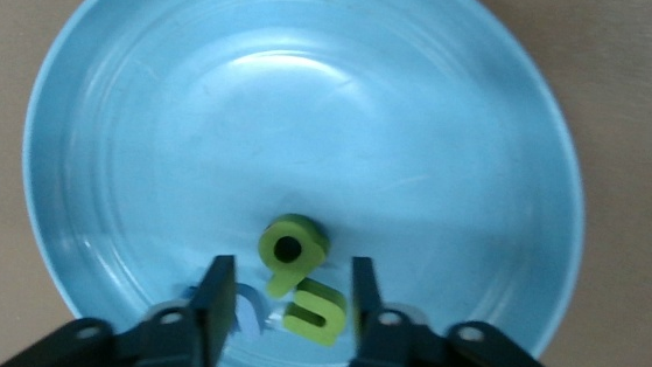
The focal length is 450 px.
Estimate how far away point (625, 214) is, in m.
0.16
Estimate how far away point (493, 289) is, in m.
0.17
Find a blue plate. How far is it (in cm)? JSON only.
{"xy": [293, 75], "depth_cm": 16.2}
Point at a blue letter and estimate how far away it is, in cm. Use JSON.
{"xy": [249, 311], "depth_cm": 18.8}
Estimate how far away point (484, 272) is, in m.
0.17
